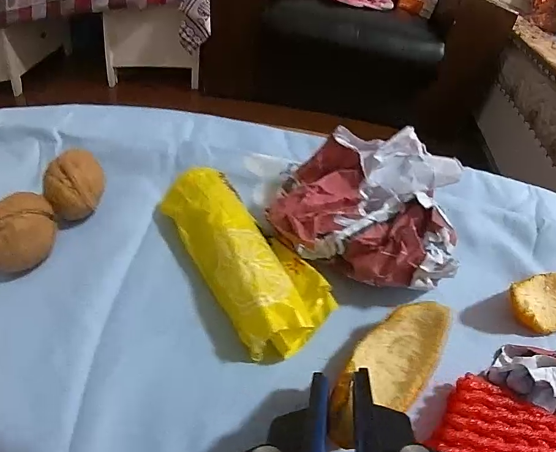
Less than 300 mm between the lens and the long orange peel at pixel (403,360)?
[A] Yes
[B] No
Answer:
A
Hey, which is nearer the camera, the surface at (186,89) or the surface at (547,179)?
[A] the surface at (547,179)
[B] the surface at (186,89)
Answer:
A
farther from camera: the blue cloth at pixel (32,403) or the surface at (240,77)?
[A] the surface at (240,77)
[B] the blue cloth at pixel (32,403)
Answer:
A
